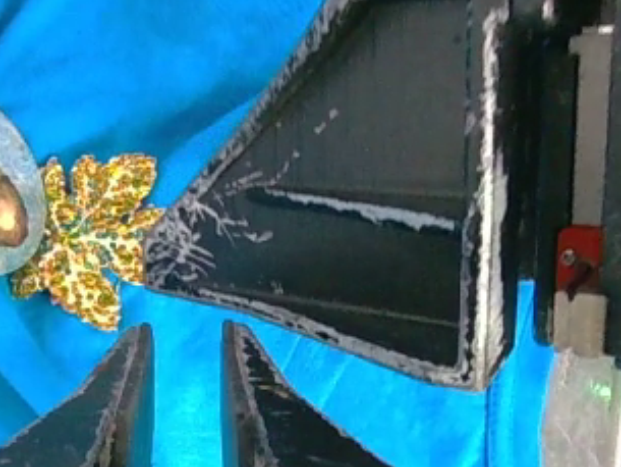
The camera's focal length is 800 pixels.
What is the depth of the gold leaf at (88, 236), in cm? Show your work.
Real size ≈ 4.0 cm
Edge pixels: (67, 311), (112, 157)
Size in the image = √((112 − 67)² + (311 − 157)²) = 160 px
Depth = focal length × real size ÷ size in the image = 800 × 4.0 ÷ 160 = 20.0 cm
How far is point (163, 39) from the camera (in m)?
0.209
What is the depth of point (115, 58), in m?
0.200
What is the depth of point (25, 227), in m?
0.179
